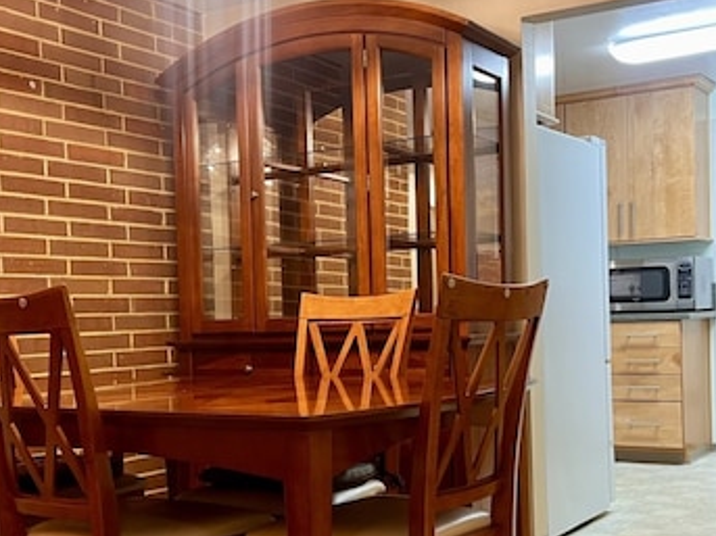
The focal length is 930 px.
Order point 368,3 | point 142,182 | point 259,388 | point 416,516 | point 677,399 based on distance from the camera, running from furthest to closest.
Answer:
1. point 677,399
2. point 142,182
3. point 368,3
4. point 259,388
5. point 416,516

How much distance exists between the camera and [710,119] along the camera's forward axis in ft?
18.8

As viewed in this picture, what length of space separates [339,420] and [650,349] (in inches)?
159

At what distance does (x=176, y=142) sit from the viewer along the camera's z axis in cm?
369

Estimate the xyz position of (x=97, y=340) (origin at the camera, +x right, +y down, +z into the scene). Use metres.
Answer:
(-0.95, 0.27, 3.54)

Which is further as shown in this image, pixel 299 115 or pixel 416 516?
pixel 299 115

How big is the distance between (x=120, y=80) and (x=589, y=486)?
2443 mm

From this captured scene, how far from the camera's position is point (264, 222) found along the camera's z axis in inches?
136

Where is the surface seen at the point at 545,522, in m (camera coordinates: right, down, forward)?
(0.69, 0.94, 3.35)

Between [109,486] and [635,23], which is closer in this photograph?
[109,486]

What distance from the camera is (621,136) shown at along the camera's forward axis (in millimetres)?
5574

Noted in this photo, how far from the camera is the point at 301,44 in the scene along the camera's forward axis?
329 centimetres

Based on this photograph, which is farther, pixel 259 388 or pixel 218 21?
pixel 218 21

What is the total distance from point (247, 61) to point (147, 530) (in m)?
1.97

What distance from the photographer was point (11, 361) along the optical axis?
6.30 feet

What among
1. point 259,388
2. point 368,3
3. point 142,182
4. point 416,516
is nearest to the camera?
point 416,516

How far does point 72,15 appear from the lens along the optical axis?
3.60 meters

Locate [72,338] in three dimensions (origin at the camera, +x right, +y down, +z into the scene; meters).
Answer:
(-0.52, 0.13, 1.76)

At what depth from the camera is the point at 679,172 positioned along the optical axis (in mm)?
5374

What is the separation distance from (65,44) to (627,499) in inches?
119

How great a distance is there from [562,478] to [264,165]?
1.62 m

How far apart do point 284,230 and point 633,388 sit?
274 cm

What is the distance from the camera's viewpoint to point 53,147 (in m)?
3.49
